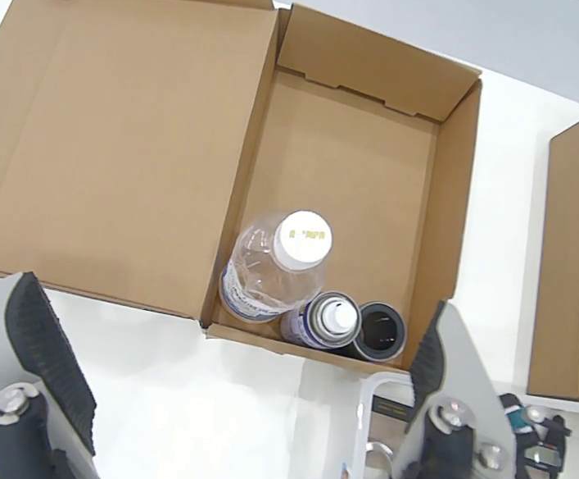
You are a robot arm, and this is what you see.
distance from the white cap @ (304,239) to the spray can @ (323,321) is roughly 0.106 metres
The camera sees the white cap @ (304,239) at a depth of 0.216 metres.
Along the camera's viewing axis, the spot at pixel (3,177) is 0.336 metres out.
The 3D distance between the black tube @ (379,339) and the spot at pixel (334,463) comes to 0.139 metres.
Of the black tube @ (379,339) and the spot at pixel (15,423), the one farther from the camera is the black tube @ (379,339).
The distance from the camera to the spray can @ (323,321) is 0.300 metres.
From where the picture was taken, the spot at pixel (222,17) is about 0.397 metres away.
The 3D distance between the spot at pixel (3,177) and the spot at pixel (222,17) comes to 0.254 metres.
